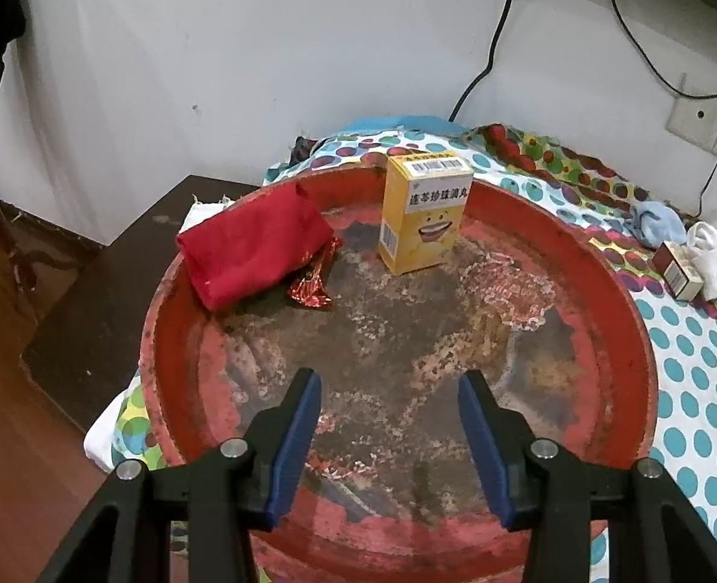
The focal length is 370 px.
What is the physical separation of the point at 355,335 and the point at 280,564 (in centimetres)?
15.0

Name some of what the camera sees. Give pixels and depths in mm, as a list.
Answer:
- small brown box [677,268]: 261 mm
- upright yellow box [426,218]: 239 mm
- worn round red tray [629,331]: 202 mm
- folded red sock [252,245]: 233 mm
- red foil wrapper [313,281]: 242 mm
- dark side table [112,296]: 434 mm

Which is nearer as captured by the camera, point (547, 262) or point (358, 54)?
point (547, 262)

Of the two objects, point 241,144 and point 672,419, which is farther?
point 241,144

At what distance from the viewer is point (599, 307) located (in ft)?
0.774

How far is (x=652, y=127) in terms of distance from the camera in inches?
12.67

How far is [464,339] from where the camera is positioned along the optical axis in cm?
23.5

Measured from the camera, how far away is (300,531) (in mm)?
150

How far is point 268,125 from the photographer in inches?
20.95

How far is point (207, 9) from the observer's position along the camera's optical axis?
0.409 metres

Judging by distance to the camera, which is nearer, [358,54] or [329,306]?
[329,306]

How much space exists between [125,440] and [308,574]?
0.139 m

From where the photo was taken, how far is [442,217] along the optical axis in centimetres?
24.4

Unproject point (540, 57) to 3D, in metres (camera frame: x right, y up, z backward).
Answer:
(0.212, 0.279, -0.333)

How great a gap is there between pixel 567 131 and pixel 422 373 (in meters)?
0.376

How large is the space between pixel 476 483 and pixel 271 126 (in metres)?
0.552

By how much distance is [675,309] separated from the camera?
0.254 metres

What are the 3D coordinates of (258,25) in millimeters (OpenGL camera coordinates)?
(-153, 378, -414)
